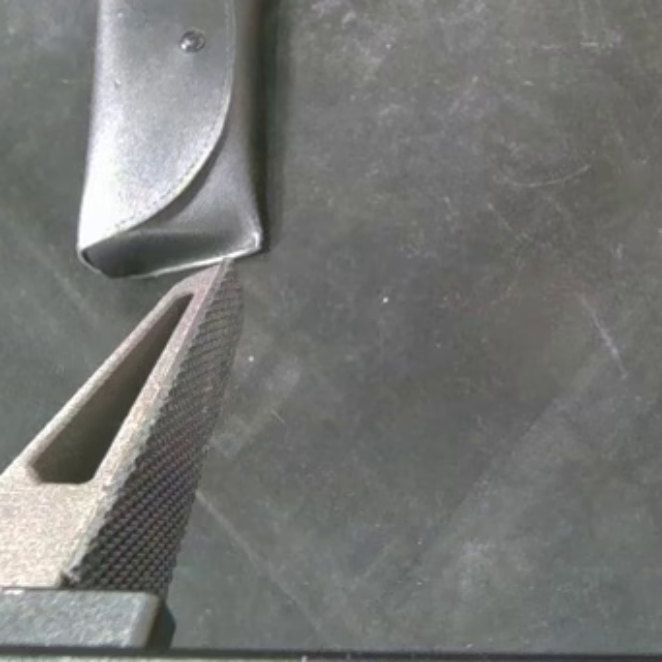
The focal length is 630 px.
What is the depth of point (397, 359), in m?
0.24
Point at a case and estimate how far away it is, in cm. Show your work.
Position in the image: (171, 122)
Edge pixels: (91, 120), (250, 120)
Span in pixels = 250 − 91 = 159 px
Physical span ≈ 6.3 cm
Depth = focal length × physical span ÷ span in pixels = 630 × 6.3 ÷ 159 = 25.0 cm
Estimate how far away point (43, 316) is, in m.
0.28
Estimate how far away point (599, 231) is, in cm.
23.5
